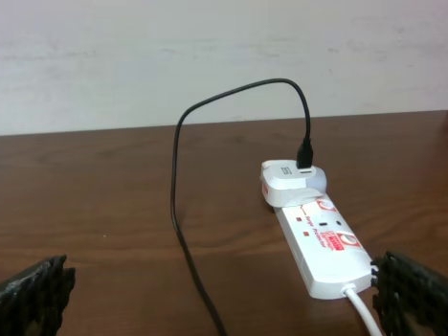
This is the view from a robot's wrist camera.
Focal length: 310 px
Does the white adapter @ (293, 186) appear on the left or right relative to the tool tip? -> right
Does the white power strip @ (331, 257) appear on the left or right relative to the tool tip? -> right
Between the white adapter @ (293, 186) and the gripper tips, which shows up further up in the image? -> the white adapter @ (293, 186)
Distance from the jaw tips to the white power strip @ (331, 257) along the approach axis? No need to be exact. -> approx. 15 centimeters
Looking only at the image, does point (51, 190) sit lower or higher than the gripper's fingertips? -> higher
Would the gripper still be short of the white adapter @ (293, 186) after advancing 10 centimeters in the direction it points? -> yes
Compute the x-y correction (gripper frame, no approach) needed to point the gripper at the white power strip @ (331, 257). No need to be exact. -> right: 10 centimeters, then down: 12 centimeters
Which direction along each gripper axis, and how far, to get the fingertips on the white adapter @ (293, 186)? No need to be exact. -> right: 8 centimeters, then down: 8 centimeters, then forward: 23 centimeters
